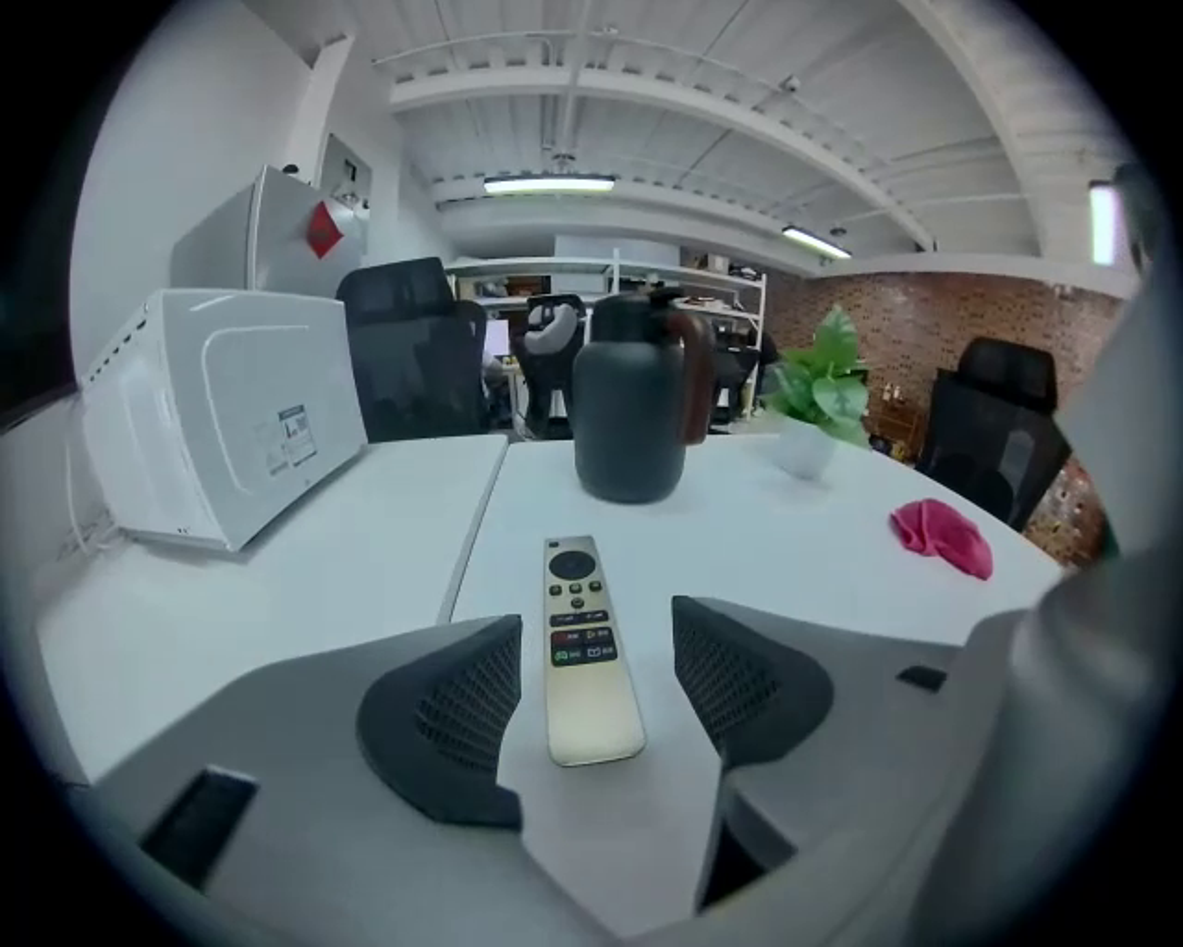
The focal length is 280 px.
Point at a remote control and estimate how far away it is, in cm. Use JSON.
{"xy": [594, 714], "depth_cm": 10.3}
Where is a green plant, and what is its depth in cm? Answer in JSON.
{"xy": [823, 393], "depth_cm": 24.9}
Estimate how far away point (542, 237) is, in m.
3.16
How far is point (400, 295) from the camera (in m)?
0.65
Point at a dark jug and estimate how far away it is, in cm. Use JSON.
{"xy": [642, 389], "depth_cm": 25.3}
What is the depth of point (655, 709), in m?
0.12
